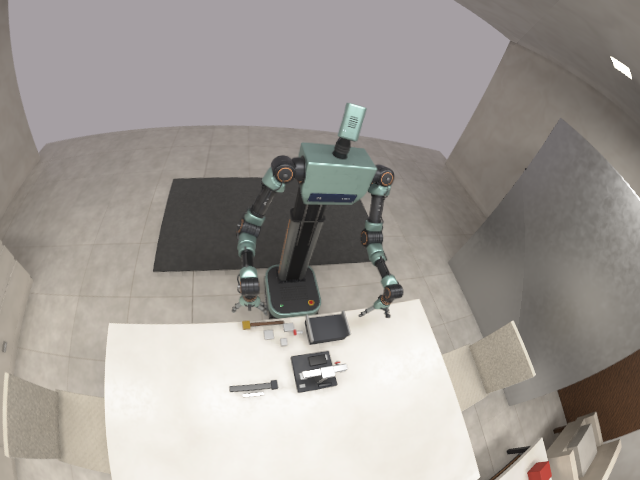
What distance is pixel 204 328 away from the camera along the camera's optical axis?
3.905 feet

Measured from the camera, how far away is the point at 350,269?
2.619 meters

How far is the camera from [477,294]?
100.28 inches

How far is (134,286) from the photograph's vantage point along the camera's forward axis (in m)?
1.908

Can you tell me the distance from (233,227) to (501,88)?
15.938ft

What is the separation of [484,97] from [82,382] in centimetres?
669.5

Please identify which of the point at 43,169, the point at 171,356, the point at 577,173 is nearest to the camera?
the point at 171,356

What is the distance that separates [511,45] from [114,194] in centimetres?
651.8

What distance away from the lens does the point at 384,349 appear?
1.347 metres

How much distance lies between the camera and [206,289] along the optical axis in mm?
2104

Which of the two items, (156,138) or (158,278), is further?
(156,138)

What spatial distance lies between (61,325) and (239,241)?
2.129 m

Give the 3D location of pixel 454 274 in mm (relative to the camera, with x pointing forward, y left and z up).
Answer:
(2911, -1662, -426)

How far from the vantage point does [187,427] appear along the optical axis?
0.855 meters

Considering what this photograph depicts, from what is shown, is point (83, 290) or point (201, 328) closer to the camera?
point (201, 328)

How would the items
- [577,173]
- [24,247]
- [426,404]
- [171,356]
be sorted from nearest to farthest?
[171,356] → [426,404] → [577,173] → [24,247]

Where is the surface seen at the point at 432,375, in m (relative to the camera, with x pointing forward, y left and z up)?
(1.288, -0.659, -0.794)

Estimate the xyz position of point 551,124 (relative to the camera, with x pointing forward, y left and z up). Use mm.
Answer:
(2530, -3466, 1730)

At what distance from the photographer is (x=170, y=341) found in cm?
109.2

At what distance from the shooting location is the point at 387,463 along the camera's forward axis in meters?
0.925

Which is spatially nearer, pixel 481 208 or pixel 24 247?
pixel 24 247

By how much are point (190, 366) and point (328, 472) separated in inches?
32.60

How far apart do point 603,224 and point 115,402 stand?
3.349 meters
